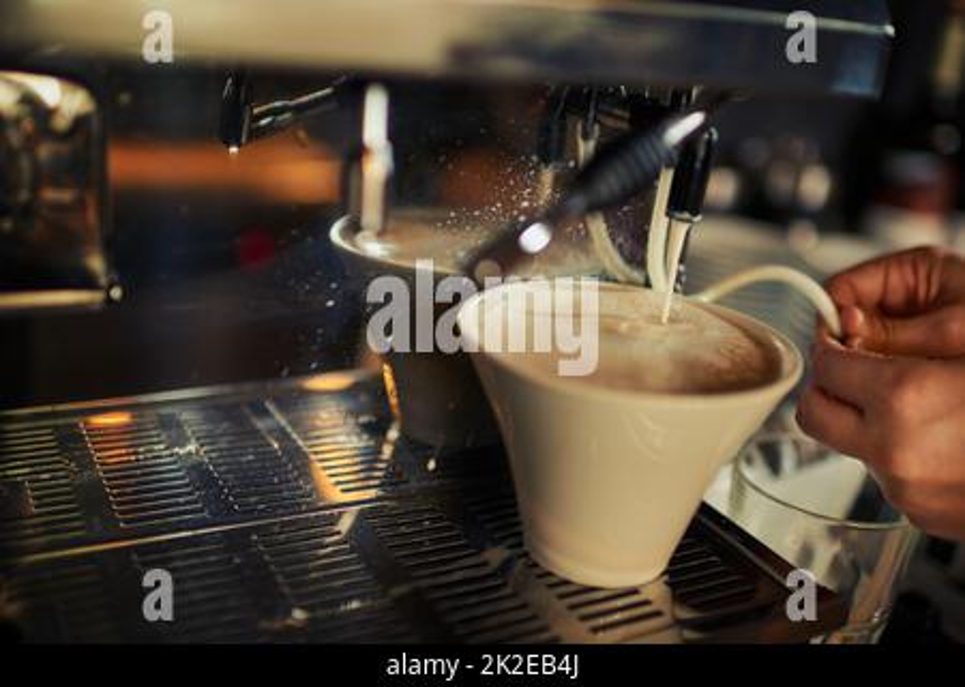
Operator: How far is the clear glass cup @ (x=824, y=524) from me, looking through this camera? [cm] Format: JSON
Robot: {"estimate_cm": 52.0}
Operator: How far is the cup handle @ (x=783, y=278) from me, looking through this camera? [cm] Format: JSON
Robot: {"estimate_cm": 48.8}
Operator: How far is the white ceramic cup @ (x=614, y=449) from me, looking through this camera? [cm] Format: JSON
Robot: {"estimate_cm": 44.7}
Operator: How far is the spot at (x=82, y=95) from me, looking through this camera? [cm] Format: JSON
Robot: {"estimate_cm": 57.3}
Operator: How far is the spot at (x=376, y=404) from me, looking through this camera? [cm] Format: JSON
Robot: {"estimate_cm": 57.6}
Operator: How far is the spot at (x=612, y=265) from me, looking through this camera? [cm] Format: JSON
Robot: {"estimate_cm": 54.0}
